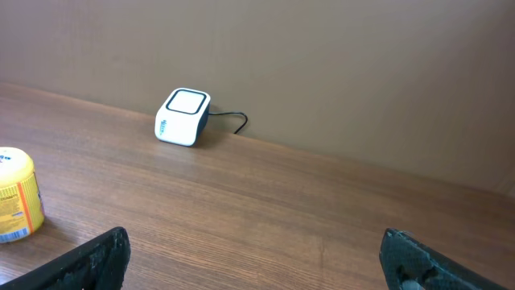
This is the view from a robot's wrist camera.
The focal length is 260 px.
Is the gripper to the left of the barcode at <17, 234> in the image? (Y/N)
N.
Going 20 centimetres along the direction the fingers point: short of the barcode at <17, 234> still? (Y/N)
N.
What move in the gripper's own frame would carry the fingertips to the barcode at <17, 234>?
25.7 centimetres left / 13.3 centimetres down / 13.9 centimetres forward.
